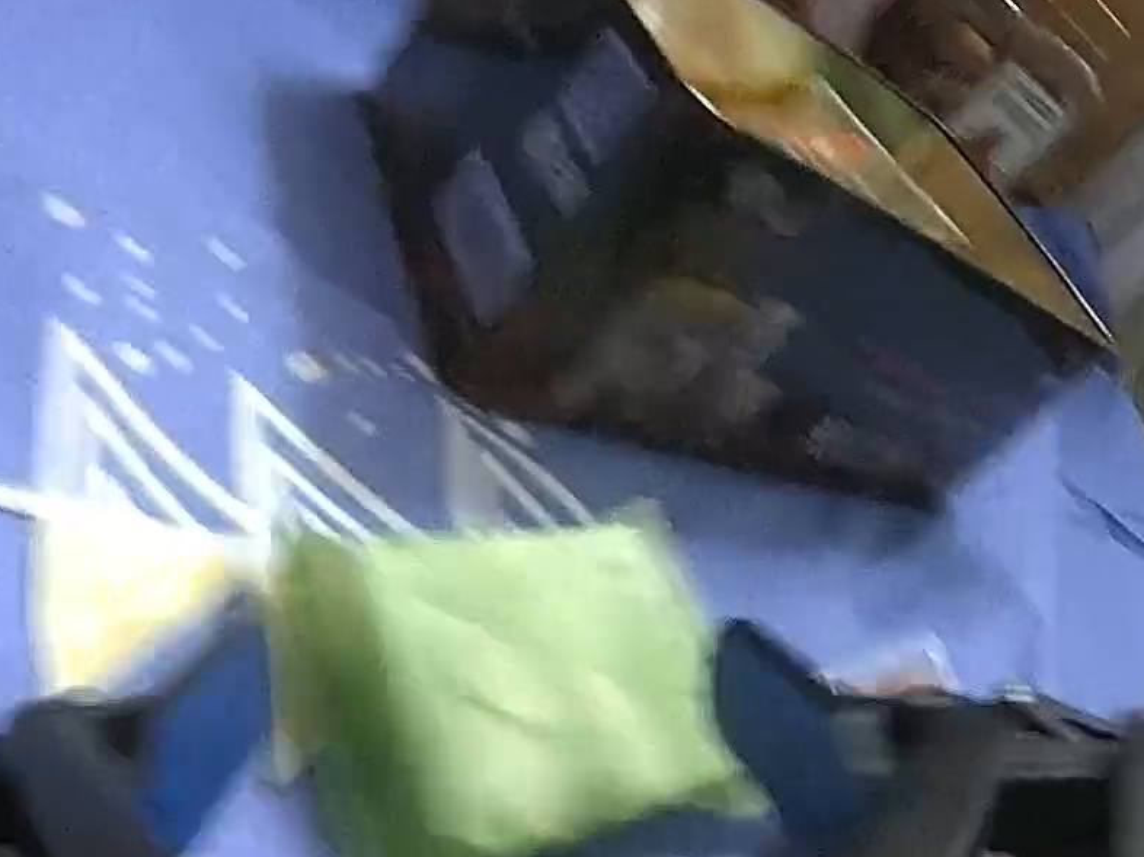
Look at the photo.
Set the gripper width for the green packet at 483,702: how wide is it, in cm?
Around 5.2cm

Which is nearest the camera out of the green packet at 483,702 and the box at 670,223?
The green packet

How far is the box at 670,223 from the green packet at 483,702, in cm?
Around 10.1cm

